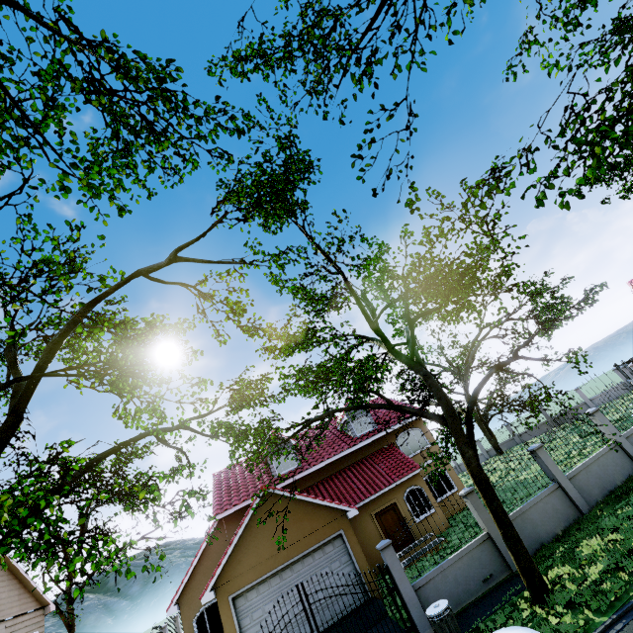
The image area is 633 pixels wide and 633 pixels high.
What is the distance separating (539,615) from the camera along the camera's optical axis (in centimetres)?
763

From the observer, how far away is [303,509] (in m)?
14.4

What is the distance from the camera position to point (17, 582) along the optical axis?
16.5m

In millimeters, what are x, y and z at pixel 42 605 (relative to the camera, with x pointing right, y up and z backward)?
(-15189, -16010, -17516)

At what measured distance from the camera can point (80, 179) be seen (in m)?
6.38

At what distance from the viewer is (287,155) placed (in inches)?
410

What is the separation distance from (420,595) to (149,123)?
49.0ft

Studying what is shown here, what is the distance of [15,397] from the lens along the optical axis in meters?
8.89

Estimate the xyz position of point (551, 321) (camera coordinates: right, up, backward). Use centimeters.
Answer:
(1021, -24, -1376)

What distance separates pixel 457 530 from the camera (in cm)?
1664

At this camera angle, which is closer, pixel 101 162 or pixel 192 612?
pixel 101 162

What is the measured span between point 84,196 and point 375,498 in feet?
64.1

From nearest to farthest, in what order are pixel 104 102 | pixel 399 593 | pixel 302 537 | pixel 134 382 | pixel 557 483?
1. pixel 104 102
2. pixel 134 382
3. pixel 399 593
4. pixel 557 483
5. pixel 302 537

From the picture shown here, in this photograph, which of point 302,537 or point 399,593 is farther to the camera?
point 302,537

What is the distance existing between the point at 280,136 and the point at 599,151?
8352 millimetres

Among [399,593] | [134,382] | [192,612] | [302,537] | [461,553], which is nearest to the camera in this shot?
[134,382]

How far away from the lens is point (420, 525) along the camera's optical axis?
17.9m

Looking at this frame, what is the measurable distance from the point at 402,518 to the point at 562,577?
1075 cm

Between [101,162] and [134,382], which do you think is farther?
[134,382]

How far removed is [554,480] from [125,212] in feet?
55.1

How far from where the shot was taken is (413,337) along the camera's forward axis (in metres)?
11.7

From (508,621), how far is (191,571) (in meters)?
16.1

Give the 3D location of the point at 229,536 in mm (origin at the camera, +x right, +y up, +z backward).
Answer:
(-5042, -12820, -18438)
